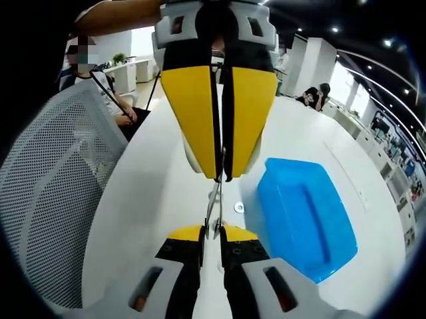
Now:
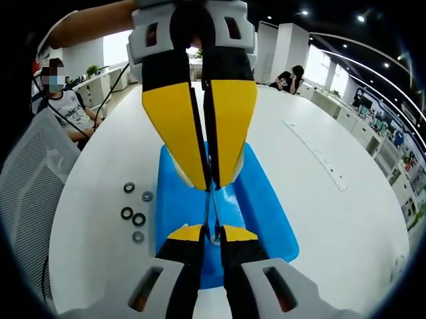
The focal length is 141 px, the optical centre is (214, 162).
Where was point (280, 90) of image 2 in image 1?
[306, 105]
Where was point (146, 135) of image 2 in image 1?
hidden
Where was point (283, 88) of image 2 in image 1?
[310, 104]
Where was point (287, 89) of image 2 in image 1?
[313, 105]
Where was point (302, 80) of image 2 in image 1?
[328, 98]
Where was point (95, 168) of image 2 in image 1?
[158, 166]
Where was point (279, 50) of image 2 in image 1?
[306, 64]
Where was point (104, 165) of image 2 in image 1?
[171, 165]
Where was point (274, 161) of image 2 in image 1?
hidden
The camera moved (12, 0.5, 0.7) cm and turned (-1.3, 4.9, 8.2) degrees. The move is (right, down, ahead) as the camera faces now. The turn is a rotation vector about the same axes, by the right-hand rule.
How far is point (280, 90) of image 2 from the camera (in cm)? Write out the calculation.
Same point in image 1: (306, 105)
Lens distortion: too large to triangulate
Depth by eye ≈ 179.8 cm
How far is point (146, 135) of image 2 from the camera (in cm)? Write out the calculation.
Same point in image 1: hidden, so can't triangulate
Depth by eye ≈ 27.9 cm
